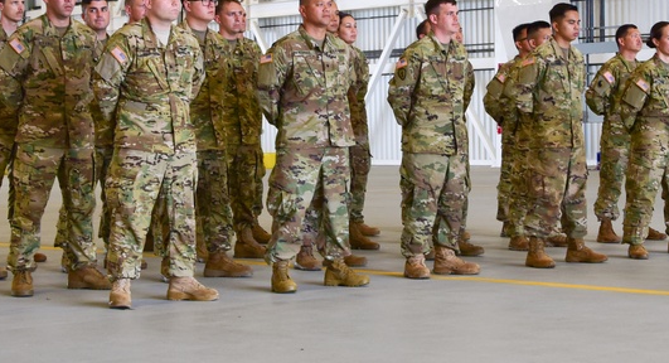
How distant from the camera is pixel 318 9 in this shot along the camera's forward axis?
8007 millimetres

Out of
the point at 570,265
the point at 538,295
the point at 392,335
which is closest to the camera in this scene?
the point at 392,335

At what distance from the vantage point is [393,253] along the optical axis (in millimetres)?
10615

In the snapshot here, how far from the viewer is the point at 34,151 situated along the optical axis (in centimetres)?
837

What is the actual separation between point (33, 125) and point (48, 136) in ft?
0.39

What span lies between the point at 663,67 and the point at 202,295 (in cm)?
434

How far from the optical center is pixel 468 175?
30.6 feet

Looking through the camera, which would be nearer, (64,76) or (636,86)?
(64,76)

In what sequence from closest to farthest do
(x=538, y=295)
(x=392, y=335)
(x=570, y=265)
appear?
(x=392, y=335) → (x=538, y=295) → (x=570, y=265)

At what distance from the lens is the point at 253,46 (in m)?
10.3

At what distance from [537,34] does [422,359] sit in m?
5.21

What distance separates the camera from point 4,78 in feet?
27.7

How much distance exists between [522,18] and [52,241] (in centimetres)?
1479

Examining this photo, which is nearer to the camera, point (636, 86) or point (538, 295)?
point (538, 295)

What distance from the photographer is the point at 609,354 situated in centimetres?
592

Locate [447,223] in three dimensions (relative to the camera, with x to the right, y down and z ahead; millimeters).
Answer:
(761, 284, 8898)

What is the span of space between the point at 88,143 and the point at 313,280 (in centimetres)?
171

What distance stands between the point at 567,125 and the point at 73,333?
3875mm

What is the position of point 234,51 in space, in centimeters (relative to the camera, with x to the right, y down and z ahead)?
(-76, -99, 1014)

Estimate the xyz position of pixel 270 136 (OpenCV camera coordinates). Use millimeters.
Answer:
(-1523, -1067, 31710)

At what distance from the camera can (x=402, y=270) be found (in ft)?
31.1

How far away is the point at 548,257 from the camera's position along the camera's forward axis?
30.8ft
